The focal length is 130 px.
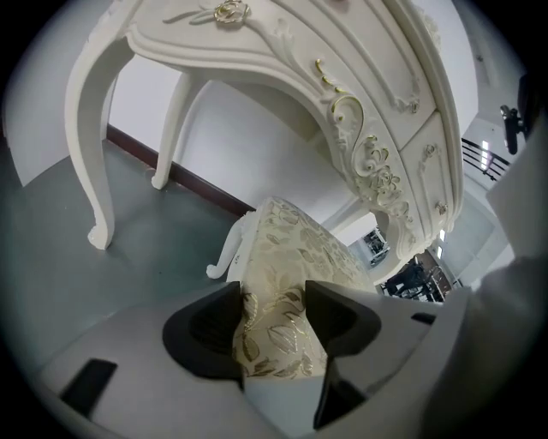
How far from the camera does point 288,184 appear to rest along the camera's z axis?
0.665m

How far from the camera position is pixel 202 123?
0.451 metres

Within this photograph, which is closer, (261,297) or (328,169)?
(261,297)

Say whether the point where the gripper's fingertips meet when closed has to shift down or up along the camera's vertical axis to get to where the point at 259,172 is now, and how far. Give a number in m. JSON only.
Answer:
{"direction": "up", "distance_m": 0.287}

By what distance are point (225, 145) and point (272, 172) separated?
0.259m

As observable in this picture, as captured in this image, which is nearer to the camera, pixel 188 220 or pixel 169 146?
pixel 169 146

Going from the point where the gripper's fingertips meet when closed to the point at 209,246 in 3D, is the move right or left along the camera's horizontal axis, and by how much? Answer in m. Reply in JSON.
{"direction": "left", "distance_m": 0.278}

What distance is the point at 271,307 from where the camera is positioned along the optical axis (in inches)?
3.36

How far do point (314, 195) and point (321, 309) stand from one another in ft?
2.264

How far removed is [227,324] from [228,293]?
0.023 m

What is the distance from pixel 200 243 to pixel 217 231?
9.7 cm

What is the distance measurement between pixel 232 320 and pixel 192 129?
70.6 centimetres

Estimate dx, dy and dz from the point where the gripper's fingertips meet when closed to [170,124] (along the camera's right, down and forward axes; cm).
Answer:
(-36.4, -38.7, 21.3)

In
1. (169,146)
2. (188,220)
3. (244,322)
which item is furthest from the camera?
(188,220)

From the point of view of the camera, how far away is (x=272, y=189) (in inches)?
27.23

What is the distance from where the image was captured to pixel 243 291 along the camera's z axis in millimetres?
89

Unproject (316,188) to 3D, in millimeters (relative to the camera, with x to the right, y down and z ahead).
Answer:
(237, -169, 668)

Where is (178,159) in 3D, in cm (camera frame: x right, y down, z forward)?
(-49.7, -31.6, 56.3)

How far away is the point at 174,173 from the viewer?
1.910 ft

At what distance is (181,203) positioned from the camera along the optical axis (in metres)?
0.547

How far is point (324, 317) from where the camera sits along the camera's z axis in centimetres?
6.7

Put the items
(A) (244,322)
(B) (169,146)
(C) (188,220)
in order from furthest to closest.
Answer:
(C) (188,220) > (B) (169,146) > (A) (244,322)

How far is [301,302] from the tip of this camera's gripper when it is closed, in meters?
0.027

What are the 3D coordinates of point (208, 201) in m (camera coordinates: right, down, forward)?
(-0.344, -0.100, 0.653)

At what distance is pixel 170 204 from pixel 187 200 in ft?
0.291

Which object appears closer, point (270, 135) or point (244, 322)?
point (244, 322)

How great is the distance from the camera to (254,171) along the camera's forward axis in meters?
0.619
